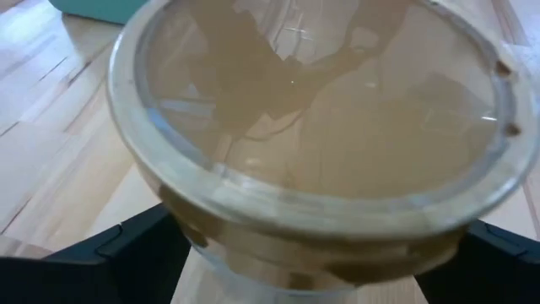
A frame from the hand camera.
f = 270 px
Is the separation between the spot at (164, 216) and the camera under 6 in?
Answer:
yes
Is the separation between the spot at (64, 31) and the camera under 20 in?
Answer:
yes
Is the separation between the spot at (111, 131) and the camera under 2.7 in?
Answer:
no
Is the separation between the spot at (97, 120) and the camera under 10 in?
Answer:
yes
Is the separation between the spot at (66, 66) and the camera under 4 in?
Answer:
no
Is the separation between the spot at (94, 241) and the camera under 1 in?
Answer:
no
